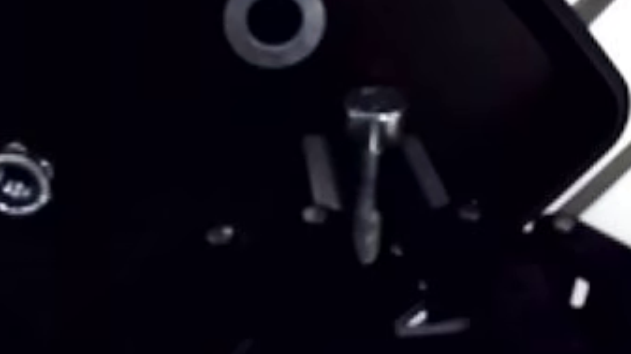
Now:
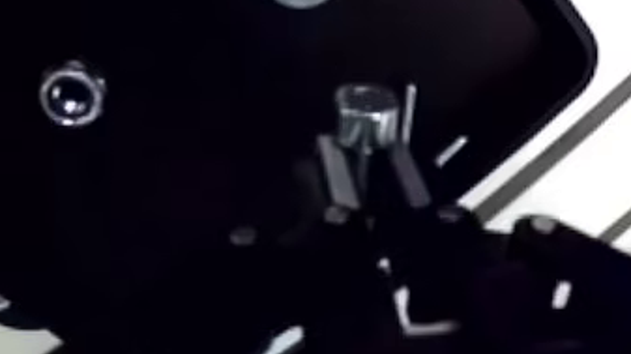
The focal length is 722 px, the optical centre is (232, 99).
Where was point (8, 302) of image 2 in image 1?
out of view
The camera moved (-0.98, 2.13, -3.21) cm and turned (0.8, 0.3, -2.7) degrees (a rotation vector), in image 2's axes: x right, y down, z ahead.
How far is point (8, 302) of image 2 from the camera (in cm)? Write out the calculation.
In image 1: out of view, so can't triangulate
Depth by eye: about 24.3 cm
